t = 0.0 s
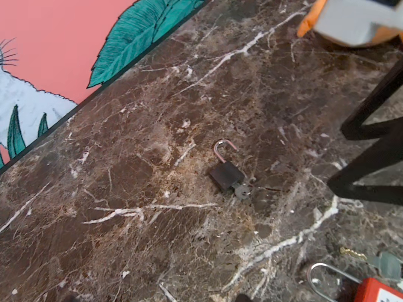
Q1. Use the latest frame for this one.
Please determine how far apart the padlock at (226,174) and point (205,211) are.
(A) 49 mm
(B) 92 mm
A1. A

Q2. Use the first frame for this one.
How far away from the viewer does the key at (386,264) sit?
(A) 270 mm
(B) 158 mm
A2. A

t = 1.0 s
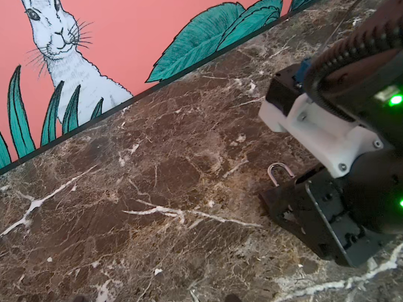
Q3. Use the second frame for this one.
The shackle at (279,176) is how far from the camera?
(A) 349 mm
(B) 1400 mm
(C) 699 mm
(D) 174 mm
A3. A

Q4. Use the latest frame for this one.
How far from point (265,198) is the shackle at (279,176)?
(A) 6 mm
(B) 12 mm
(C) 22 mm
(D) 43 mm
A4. D

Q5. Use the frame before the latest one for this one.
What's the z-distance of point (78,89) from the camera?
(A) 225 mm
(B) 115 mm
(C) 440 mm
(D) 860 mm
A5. C

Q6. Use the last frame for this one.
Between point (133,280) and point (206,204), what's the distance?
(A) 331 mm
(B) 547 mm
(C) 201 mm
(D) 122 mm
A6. D

